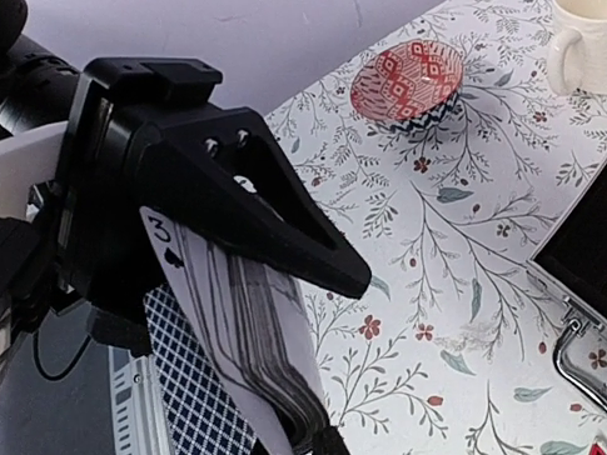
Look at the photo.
1. From the camera's point of view, how much farther is pixel 344,303 than pixel 159,241? (Unit: inches)
10.0
2. Work out whether pixel 471,230 or pixel 71,174 is the more distant one.
pixel 471,230
3. Give the 3D distance separating pixel 344,303 and pixel 408,243. (Unit: inches)
2.9
